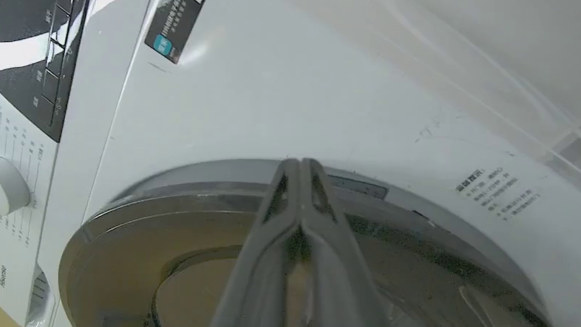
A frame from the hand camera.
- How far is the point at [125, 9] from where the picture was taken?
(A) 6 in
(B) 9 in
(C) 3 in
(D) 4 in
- (B)
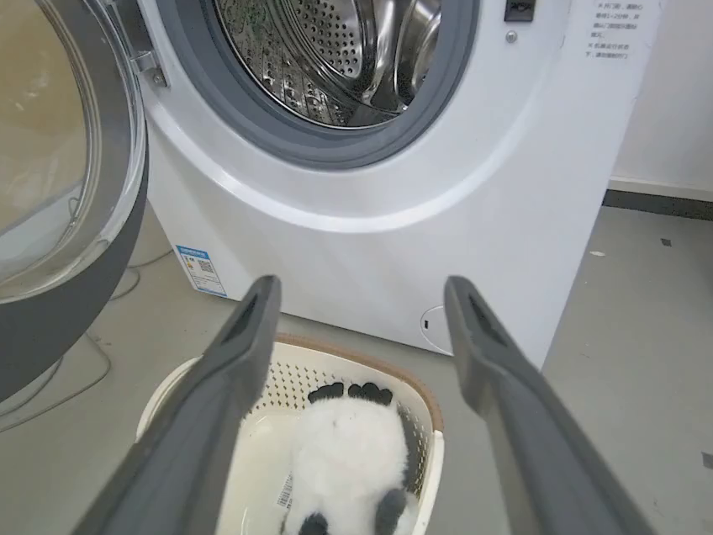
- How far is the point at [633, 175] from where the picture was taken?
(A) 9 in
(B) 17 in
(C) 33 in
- (C)
